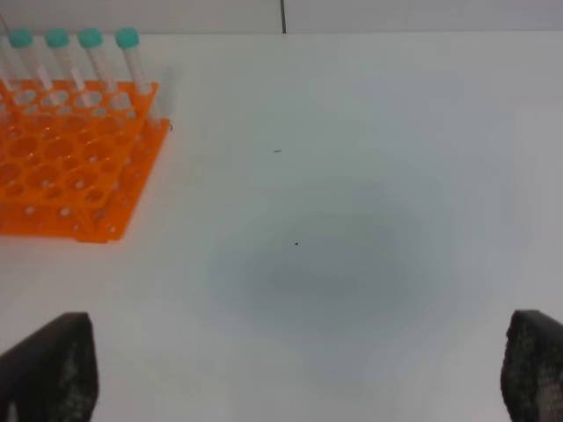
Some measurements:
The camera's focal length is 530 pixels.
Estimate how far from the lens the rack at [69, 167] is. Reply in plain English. From the lens, the rack at [69, 167] is about 18.9 inches away.
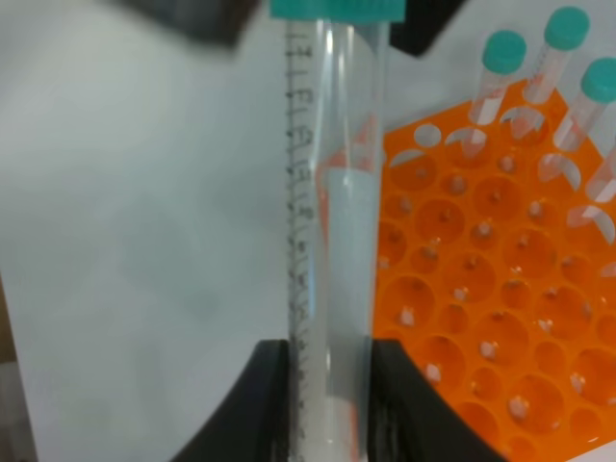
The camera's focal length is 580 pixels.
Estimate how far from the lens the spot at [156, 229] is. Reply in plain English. From the lens, the spot at [156, 229] is about 14.7 inches away.
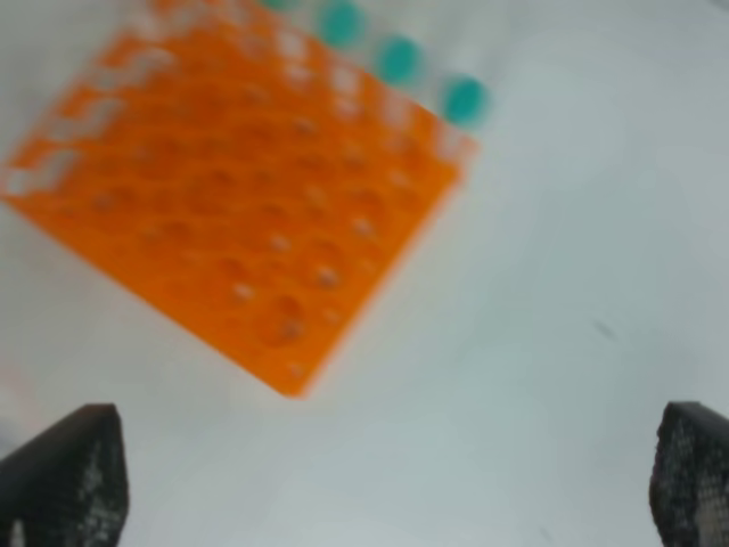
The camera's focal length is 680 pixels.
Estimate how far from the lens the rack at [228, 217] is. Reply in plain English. From the lens, the rack at [228, 217] is about 14.3 inches away.
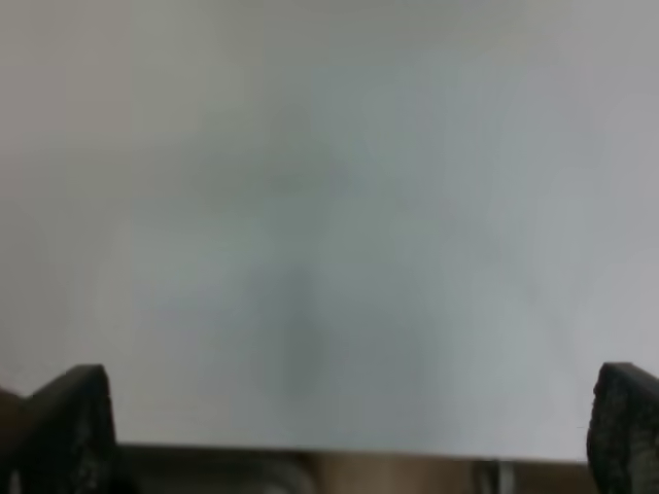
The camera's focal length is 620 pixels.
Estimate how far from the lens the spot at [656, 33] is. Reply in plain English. From the lens, the spot at [656, 33] is about 11.9 inches away.
